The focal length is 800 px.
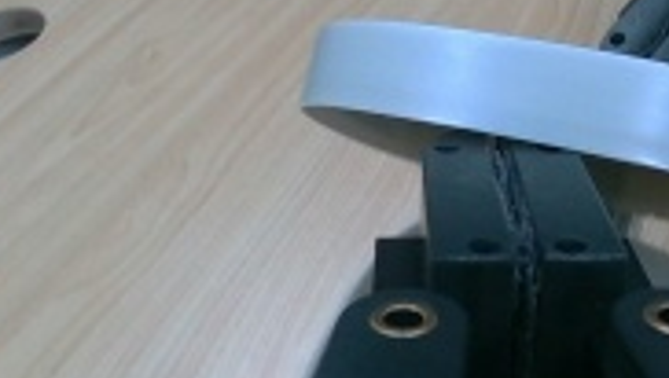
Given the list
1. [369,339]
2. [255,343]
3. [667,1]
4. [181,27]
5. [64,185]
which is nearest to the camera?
[369,339]

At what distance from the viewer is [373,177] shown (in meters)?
0.327

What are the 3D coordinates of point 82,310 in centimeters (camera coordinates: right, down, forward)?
(-9.1, 4.5, 30.6)

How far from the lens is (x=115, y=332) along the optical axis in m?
0.296

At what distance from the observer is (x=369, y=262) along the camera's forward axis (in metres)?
0.297

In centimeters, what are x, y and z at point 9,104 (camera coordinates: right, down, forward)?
(-15.3, -4.0, 40.3)

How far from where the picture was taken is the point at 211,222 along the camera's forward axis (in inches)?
12.83

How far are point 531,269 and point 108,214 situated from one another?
277mm

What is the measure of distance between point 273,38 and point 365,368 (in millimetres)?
351

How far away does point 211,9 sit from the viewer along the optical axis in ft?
1.421

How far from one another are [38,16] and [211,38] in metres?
0.108

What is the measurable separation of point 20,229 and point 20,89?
97 mm

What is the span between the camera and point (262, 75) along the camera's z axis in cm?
38.6

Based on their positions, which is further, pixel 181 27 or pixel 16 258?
pixel 181 27

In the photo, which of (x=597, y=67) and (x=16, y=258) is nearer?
(x=597, y=67)

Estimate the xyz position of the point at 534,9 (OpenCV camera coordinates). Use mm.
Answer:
(100, -89, 389)

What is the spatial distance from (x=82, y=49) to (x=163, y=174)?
0.115 meters

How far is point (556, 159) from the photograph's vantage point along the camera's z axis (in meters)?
0.109

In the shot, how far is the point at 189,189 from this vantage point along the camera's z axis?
341mm

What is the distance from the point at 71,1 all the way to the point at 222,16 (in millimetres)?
93

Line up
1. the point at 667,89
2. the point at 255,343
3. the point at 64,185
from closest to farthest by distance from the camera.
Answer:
the point at 667,89, the point at 255,343, the point at 64,185

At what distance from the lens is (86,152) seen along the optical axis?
36.9cm

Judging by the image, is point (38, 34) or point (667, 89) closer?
point (667, 89)
